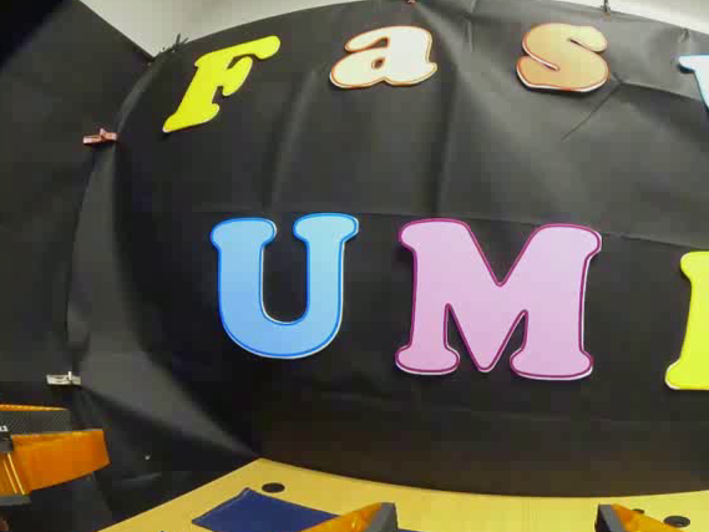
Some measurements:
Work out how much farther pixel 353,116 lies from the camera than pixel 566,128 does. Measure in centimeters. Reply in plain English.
Depth difference is 13.5 centimeters.
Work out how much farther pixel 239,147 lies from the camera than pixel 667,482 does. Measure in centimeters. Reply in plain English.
Depth difference is 37.7 centimeters.
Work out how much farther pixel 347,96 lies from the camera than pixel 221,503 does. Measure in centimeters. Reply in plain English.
Depth difference is 17.7 centimeters.
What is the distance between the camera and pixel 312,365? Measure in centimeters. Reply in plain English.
Its depth is about 81.7 centimeters.
